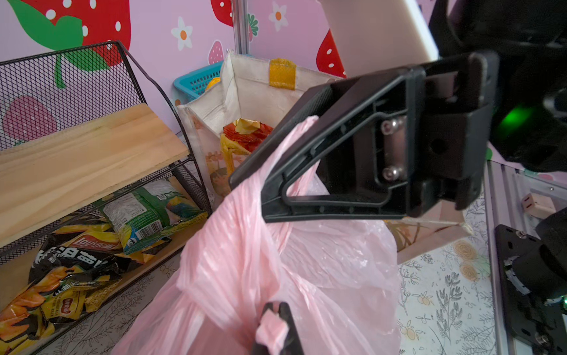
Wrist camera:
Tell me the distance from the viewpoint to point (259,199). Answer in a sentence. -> The camera sees point (259,199) at a depth of 8.9 cm.
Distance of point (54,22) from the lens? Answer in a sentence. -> The estimated depth of point (54,22) from the camera is 34.2 cm.
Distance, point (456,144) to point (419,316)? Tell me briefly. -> Straight-line distance, point (456,144) to point (419,316): 33.4 cm.
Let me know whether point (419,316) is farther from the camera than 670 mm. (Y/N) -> N
